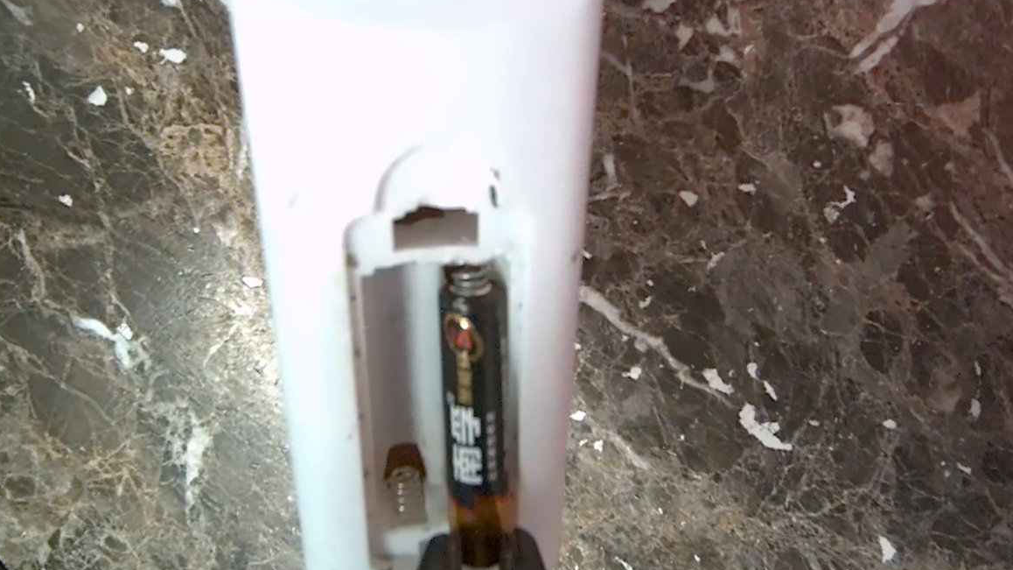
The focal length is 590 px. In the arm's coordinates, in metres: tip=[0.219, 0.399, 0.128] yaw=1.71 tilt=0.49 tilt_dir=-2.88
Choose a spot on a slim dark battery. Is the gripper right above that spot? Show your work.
Slim dark battery: pixel (472, 293)
Going straight down, the gripper lands at: (488, 387)
Gap right in the picture ~ 0.002 m
Gap up in the picture ~ 0.041 m
Picture right, in the arm's axes = (cos(yaw), sin(yaw)) = (cos(1.71), sin(1.71)) = (-0.139, 0.990)
Picture up, in the arm's axes = (-sin(yaw), cos(yaw)) = (-0.990, -0.139)
Move = gap right * picture right + gap up * picture up = 0.002 * (-0.139, 0.990) + 0.041 * (-0.990, -0.139) = (-0.041, -0.004) m
Target = tip + move = (0.219, 0.399) + (-0.041, -0.004) = (0.178, 0.395) m
Length of the move = sqrt((-0.041)**2 + (-0.004)**2) = 0.041 m
Lined up (within 0.02 m)? 0.041 >= 0.02, so no
